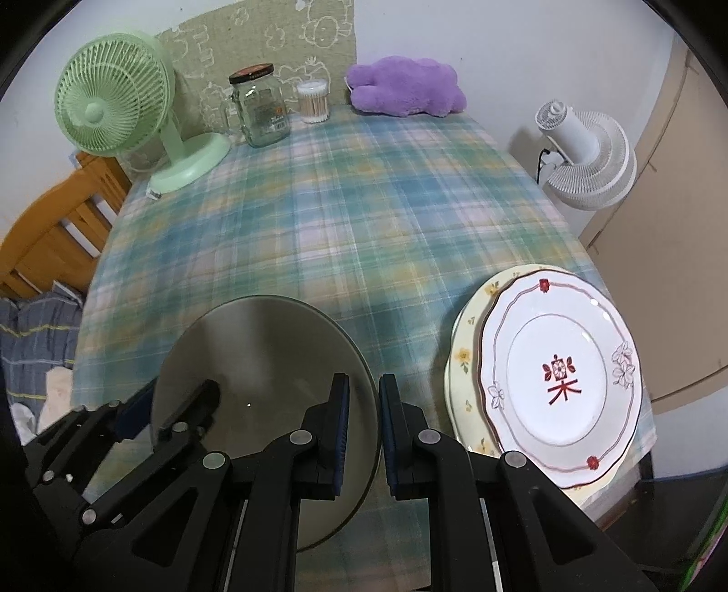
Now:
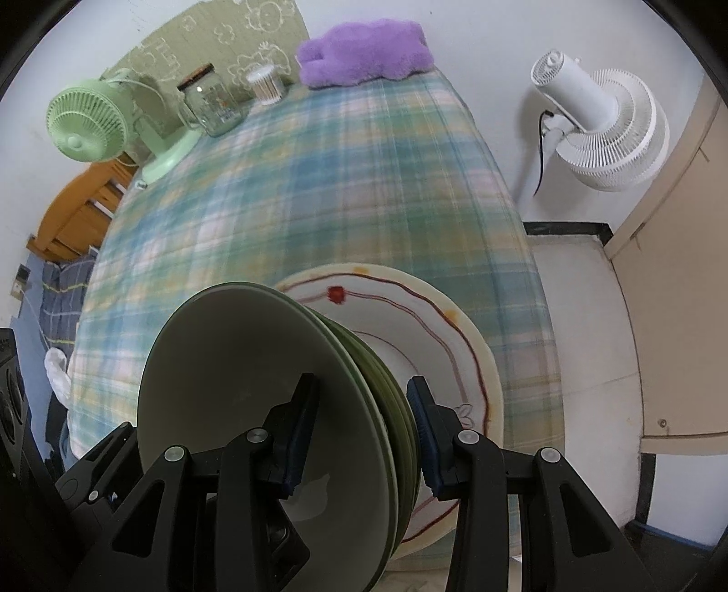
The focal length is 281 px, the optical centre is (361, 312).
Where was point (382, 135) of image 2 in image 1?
[462, 166]
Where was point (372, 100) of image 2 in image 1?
[432, 133]
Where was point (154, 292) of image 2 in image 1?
hidden
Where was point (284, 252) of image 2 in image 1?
[434, 260]
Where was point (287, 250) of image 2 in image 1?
[437, 259]
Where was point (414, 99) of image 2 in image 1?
[466, 136]
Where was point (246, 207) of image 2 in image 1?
[359, 217]
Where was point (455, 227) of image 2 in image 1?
[549, 242]
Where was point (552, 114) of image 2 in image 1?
[548, 151]
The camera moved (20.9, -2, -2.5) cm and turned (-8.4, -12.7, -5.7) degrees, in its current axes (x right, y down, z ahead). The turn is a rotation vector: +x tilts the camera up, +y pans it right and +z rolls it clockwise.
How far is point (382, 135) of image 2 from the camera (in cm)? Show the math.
Match in image 1: (462, 166)
Lens distortion: too large to triangulate
Estimated depth ≈ 29.3 cm
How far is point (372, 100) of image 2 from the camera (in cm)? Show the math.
Match in image 1: (432, 133)
Lens distortion: too large to triangulate
Estimated depth ≈ 32.8 cm
